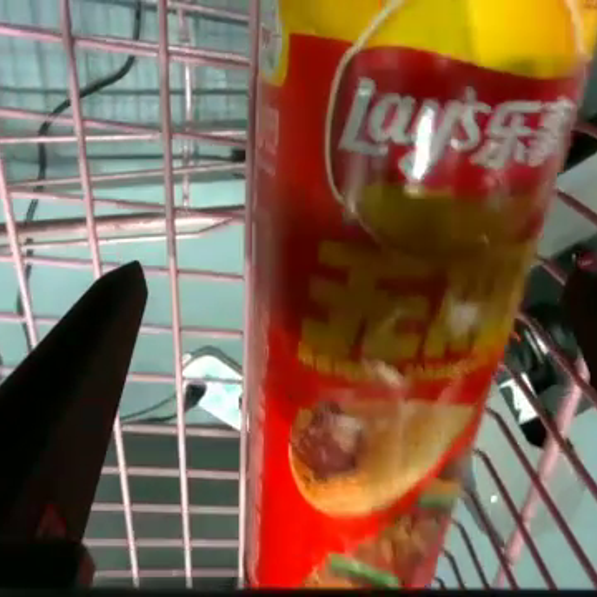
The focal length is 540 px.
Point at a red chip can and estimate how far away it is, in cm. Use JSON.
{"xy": [393, 332], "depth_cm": 11.3}
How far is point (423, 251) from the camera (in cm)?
10.4
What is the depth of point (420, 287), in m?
0.108
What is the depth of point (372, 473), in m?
0.131
